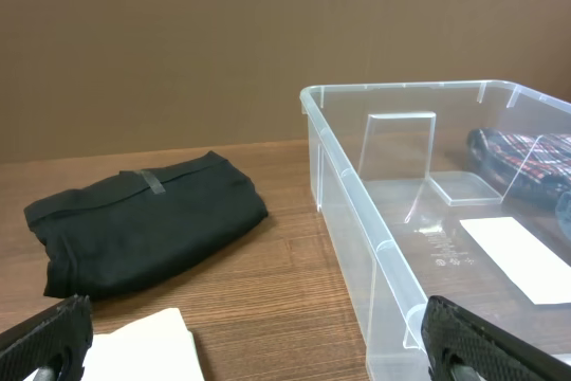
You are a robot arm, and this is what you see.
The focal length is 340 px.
Operator: Check which of the black garment at [126, 233] and the container at [431, 149] is farther from the camera.
Robot: The container.
Operator: How much does the black garment at [126, 233] measure along its longest side (inches)?
Robot: Approximately 8.8 inches.
